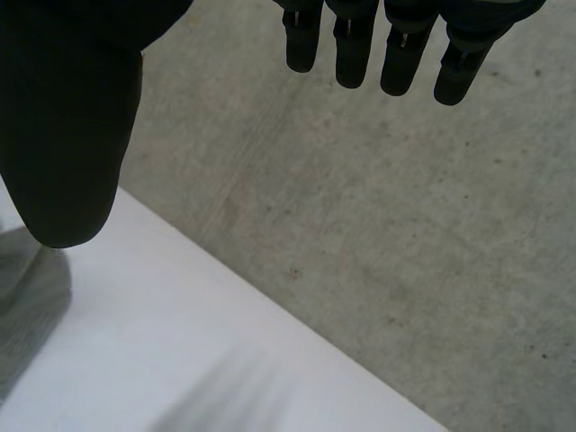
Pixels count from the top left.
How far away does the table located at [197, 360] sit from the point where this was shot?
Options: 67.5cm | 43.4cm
43.4cm
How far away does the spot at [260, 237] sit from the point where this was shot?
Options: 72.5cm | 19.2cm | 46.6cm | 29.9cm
72.5cm
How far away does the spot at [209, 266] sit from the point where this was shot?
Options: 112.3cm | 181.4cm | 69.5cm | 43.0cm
69.5cm
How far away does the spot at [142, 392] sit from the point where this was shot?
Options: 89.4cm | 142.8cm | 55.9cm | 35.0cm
35.0cm
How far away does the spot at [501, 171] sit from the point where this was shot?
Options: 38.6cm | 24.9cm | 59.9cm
59.9cm
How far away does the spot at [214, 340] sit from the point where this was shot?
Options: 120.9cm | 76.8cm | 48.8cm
48.8cm
